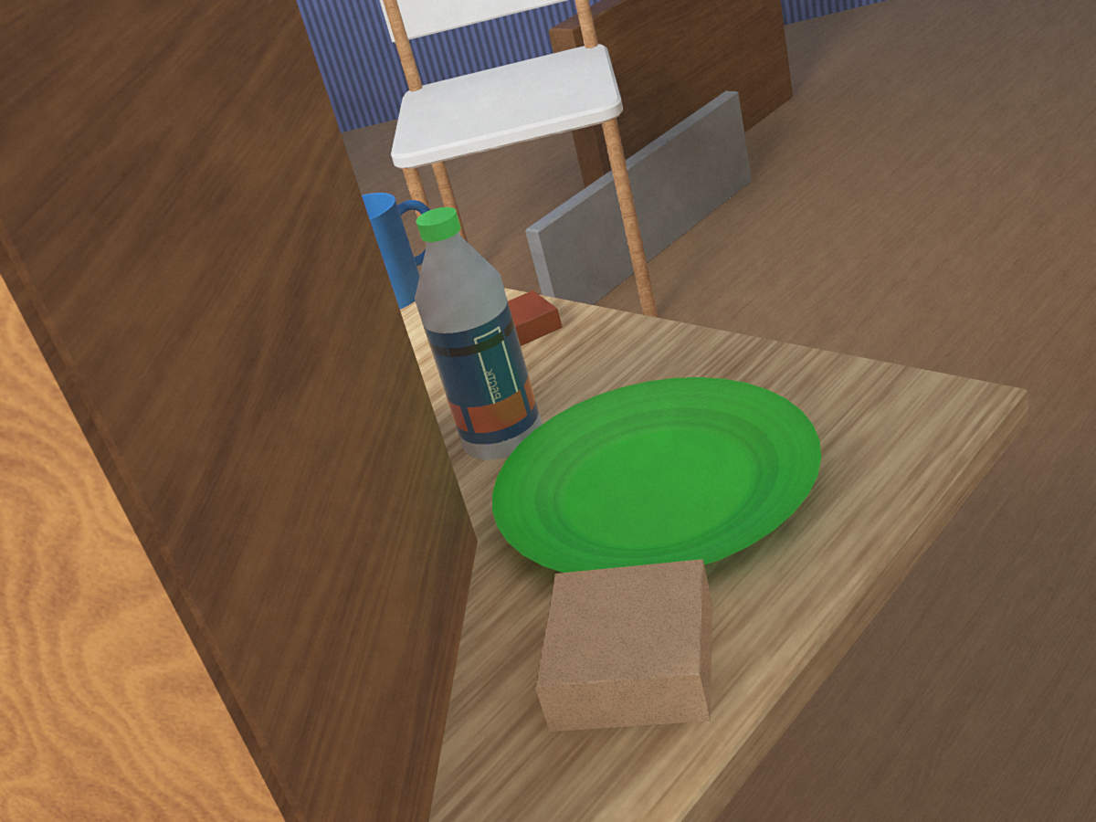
Query: Okay, the box at x=627, y=648 versus the spot at pixel x=320, y=692: which one's closer to the camera?
Result: The spot at pixel x=320, y=692
Query: Which would the camera see as farther away: the bottle at x=473, y=341 or the spot at pixel x=236, y=690?
Result: The bottle at x=473, y=341
Query: Quick one: the spot at pixel x=508, y=353 nearer the lens than the spot at pixel x=1055, y=309?
Result: Yep
Query: What's the distance to the plate at x=657, y=475 from the camera position in inches? Round it. Write numbers in words.
Result: Thirty-five inches
Query: Distance of the spot at pixel x=485, y=372 from the lens in inches? Round it. Write numbers in words.
Result: Thirty-six inches
Query: Range to the spot at pixel x=628, y=550 in inches? Round it. Write numbers in words.
Result: Thirty-three inches
Query: Estimate how far from the lens the spot at pixel x=456, y=595 is. Give it in inches. Round it. Write numbers in words.
Result: Thirty-two inches
